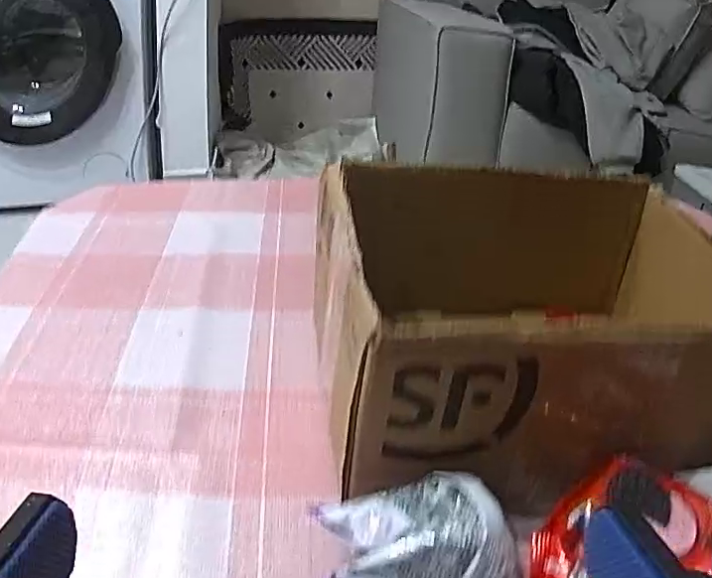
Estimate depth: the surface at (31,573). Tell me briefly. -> Around 3.5in.
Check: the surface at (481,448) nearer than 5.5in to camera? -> nope
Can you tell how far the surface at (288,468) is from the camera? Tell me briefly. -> Around 14.7in.
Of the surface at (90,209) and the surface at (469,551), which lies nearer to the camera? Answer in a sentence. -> The surface at (469,551) is in front.
